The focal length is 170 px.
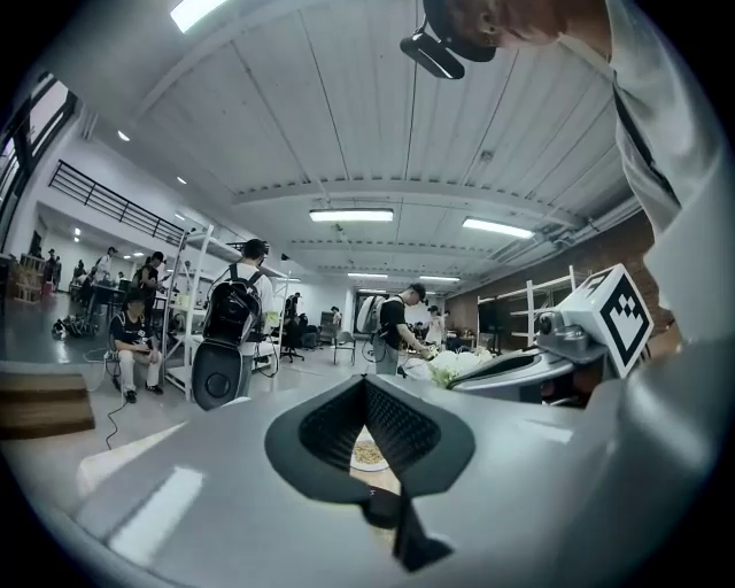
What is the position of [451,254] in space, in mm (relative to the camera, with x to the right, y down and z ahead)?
(2091, -810, 3730)

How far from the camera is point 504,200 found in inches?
70.17

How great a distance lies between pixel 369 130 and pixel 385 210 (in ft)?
3.298

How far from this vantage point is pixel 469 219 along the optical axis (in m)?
2.014

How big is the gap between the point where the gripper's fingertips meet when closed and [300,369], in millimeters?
3546

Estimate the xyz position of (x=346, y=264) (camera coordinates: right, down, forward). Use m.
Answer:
(-0.459, -0.678, 4.764)

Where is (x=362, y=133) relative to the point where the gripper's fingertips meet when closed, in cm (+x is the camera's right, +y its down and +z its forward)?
(-1.0, -158.3, 124.6)

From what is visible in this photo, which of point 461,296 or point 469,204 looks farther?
point 461,296

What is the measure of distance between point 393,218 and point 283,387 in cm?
325.3

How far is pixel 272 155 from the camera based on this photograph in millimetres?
1573

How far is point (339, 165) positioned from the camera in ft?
5.871

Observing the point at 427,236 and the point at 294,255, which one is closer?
the point at 427,236

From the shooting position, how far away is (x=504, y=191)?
176.4 centimetres

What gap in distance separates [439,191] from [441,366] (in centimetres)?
224.0

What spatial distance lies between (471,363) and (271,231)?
13.140 ft

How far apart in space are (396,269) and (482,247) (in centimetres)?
229.6

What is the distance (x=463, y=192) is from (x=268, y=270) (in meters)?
3.202

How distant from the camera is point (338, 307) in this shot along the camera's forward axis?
15.025ft

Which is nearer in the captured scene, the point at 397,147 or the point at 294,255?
the point at 397,147

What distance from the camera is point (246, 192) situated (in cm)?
216.4

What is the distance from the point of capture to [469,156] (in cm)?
142.7

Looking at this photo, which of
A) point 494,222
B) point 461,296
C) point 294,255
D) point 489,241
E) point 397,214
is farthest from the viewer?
point 461,296

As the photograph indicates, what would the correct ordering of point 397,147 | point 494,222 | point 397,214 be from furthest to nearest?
point 397,214
point 494,222
point 397,147

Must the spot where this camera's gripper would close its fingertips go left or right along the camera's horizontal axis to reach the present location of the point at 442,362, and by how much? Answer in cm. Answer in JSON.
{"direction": "right", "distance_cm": 16.1}

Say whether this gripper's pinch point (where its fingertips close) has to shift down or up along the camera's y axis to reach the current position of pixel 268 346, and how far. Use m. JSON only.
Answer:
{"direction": "down", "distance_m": 0.559}

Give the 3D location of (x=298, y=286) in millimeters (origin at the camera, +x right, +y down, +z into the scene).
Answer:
(-1840, -67, 4732)

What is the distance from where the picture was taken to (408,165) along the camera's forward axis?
171.8cm
